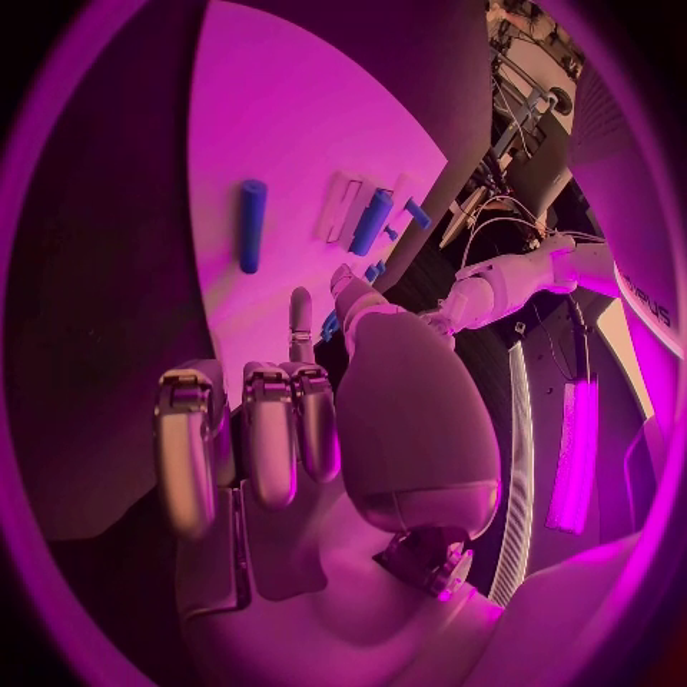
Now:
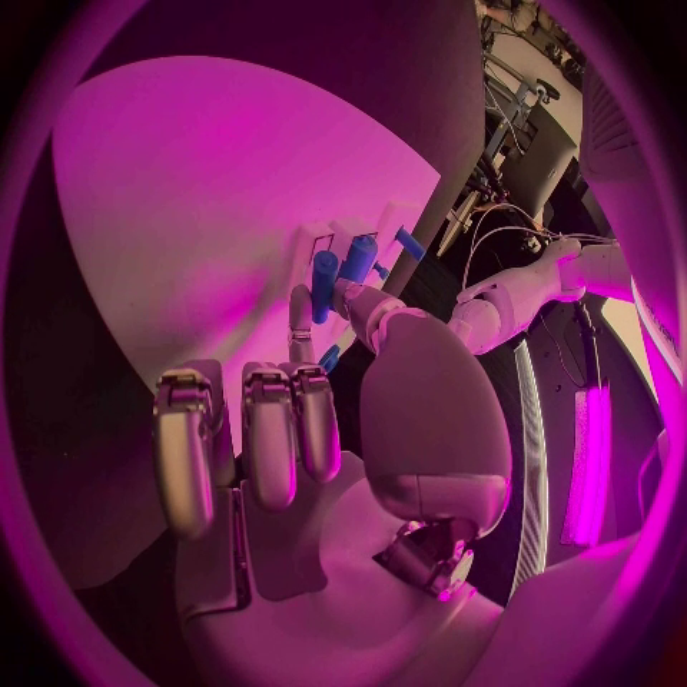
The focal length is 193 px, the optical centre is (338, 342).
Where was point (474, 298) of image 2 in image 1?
[471, 276]
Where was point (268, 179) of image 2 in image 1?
[324, 126]
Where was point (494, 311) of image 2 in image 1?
[489, 289]
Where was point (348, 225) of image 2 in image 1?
[372, 178]
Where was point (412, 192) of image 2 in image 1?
[422, 169]
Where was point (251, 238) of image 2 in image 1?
[304, 166]
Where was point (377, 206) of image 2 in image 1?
[392, 173]
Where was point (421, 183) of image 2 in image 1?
[430, 164]
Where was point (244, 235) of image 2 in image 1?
[300, 162]
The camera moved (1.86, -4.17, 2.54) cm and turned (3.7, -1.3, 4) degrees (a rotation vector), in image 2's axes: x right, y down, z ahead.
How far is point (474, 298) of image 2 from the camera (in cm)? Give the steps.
Match in image 1: (471, 276)
Lens distortion: too large to triangulate
Estimated depth: about 31.8 cm
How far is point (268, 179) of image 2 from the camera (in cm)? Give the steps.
Match in image 1: (324, 126)
Lens distortion: too large to triangulate
Estimated depth: about 7.4 cm
